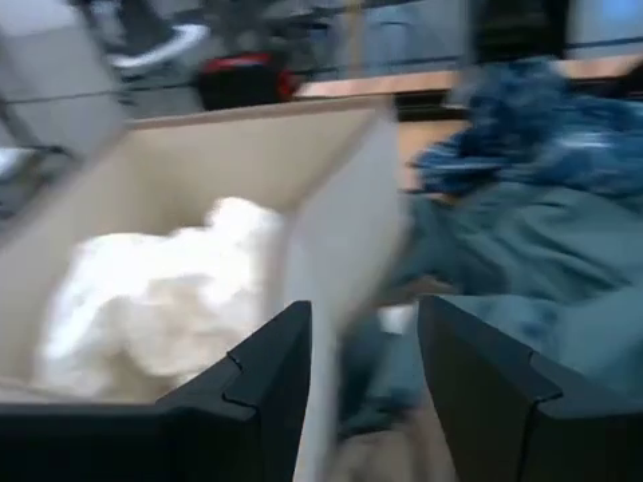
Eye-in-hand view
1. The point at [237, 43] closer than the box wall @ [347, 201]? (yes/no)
No.
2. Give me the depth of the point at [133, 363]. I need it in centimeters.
37cm.
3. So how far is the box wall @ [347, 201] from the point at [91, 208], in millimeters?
251mm.
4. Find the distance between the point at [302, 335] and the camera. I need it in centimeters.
9cm.
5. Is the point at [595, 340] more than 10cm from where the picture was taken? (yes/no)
Yes.
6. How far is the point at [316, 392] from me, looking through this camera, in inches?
11in.
